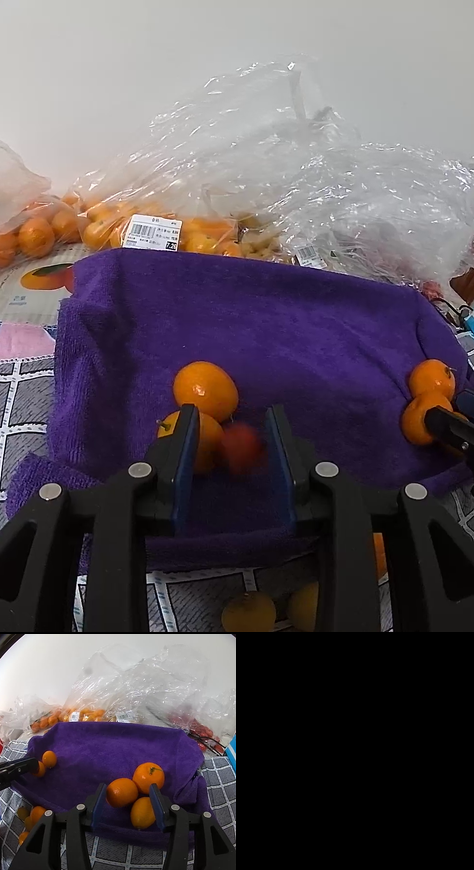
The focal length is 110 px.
what is distance between the spot at [163, 758] and the spot at [114, 725]
Measure in cm.

12.7 centimetres

The round orange at [122, 792] — depth? Measure in cm.

11.7 centimetres

Give me the depth of the spot at [114, 725]. Measure in cm.

24.5 centimetres

Is the spot at [115, 679] further away from the camera than the spot at [120, 758]? Write 1 for yes and 0 for no.

1

Distance from the round orange at [122, 792] to the spot at [196, 806]? Measure in cm.

9.4 centimetres

What's the depth to the spot at [62, 724]? Measure in cm.

27.5 centimetres

